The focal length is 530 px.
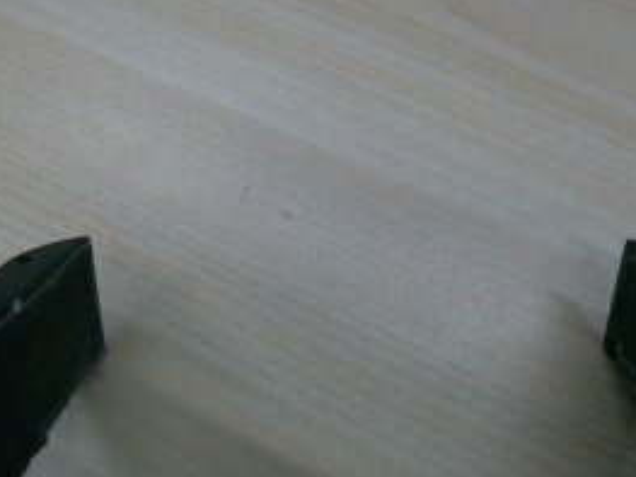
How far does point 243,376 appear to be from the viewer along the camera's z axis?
0.319 feet

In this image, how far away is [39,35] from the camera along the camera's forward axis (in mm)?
130

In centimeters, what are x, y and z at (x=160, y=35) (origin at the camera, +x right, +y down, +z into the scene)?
(-4.0, -5.1, 13.1)

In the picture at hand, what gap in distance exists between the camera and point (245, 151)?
0.117m

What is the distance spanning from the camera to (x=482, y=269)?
10.8cm

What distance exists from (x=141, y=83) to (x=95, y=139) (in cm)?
1.8

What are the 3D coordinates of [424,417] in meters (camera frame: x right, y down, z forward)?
(0.019, 0.032, 0.096)

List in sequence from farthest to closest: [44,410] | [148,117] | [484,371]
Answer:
1. [148,117]
2. [484,371]
3. [44,410]

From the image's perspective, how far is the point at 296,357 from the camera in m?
0.099

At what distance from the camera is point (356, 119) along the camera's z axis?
0.399 feet

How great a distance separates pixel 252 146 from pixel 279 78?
20mm

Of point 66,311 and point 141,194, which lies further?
point 141,194

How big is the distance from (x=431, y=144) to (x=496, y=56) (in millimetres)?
33

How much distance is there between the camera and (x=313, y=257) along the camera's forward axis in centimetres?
10.8

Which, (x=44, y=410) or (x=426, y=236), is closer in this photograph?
(x=44, y=410)

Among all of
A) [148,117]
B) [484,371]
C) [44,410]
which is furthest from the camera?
[148,117]

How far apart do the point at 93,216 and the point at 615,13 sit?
141 mm

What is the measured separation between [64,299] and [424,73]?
0.315 ft

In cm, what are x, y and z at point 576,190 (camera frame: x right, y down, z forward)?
(5.7, -1.1, 11.6)

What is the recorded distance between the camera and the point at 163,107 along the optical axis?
12.2 centimetres

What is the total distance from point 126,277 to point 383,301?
5.1 centimetres

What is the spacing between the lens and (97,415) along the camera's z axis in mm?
94

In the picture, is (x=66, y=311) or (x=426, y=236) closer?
(x=66, y=311)
